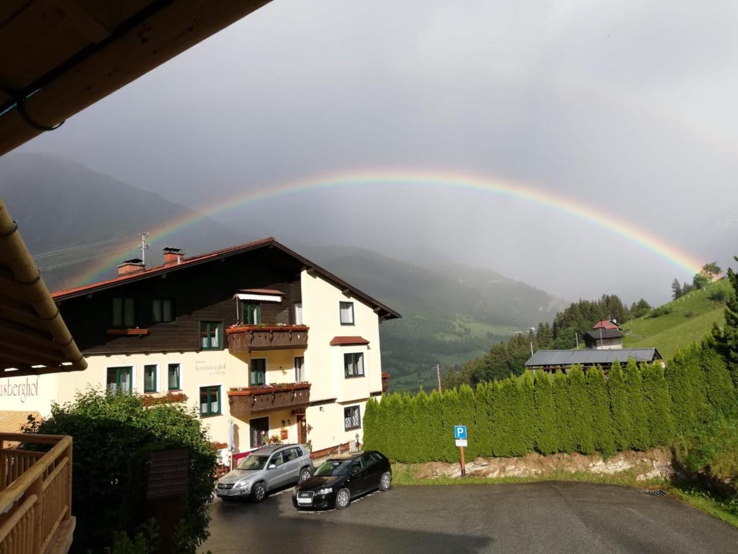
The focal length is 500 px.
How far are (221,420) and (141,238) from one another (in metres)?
21.5

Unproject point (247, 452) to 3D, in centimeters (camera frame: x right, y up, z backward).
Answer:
(-659, -950, -2719)

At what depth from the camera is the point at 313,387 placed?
3133 centimetres

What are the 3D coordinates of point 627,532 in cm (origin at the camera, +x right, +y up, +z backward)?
(709, -701, -1380)

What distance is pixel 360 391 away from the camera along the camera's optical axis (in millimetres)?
33844

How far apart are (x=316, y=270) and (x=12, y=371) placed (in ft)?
78.4

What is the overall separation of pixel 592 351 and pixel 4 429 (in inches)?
2821

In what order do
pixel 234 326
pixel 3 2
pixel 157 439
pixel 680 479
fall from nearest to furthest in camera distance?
pixel 3 2
pixel 157 439
pixel 680 479
pixel 234 326

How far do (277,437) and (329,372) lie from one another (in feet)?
17.6

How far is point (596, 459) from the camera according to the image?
23.1 metres

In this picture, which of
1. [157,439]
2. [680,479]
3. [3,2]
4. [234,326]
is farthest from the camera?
[234,326]

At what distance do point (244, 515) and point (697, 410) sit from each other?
761 inches

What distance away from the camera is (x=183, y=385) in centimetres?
2539

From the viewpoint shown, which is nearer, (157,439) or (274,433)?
(157,439)

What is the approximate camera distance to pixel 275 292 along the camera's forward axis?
101ft

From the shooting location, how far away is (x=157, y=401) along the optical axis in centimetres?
2008

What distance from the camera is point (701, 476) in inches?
708

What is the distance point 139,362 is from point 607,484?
70.6ft

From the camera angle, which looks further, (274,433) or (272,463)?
(274,433)

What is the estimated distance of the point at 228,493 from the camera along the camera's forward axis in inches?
789

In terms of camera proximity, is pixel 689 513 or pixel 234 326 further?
pixel 234 326

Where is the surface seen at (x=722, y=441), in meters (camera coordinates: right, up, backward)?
(12.83, -5.96, -18.27)

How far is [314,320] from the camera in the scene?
105ft
